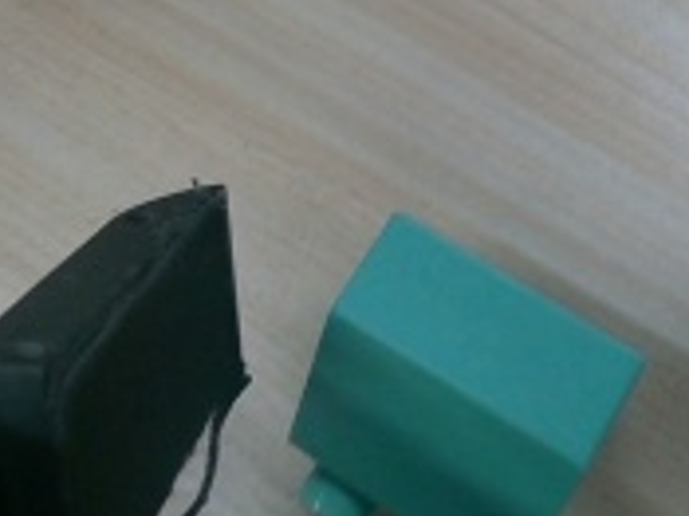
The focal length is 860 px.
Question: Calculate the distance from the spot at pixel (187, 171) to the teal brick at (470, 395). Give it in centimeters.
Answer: My estimate is 6.3 cm.

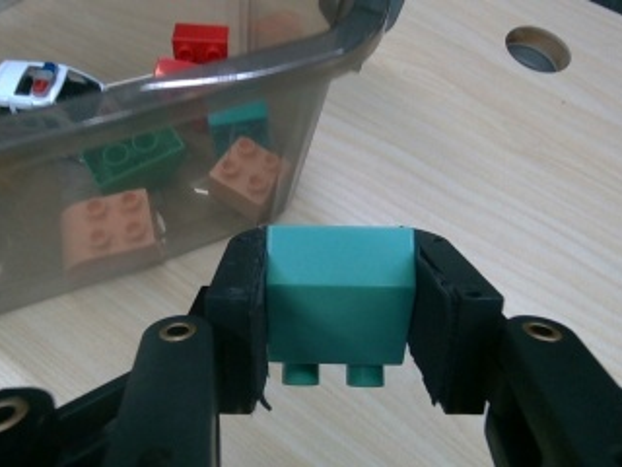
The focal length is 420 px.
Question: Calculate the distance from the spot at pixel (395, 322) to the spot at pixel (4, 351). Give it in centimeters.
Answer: My estimate is 19.5 cm.

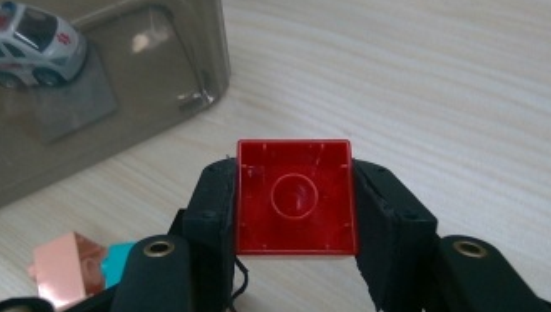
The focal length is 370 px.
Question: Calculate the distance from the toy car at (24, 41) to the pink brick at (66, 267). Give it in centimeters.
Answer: My estimate is 14.4 cm.

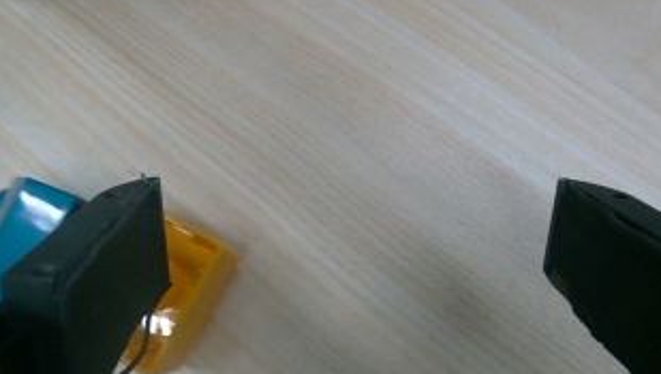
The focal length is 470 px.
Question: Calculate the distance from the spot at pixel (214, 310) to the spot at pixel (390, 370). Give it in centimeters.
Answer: My estimate is 4.7 cm.

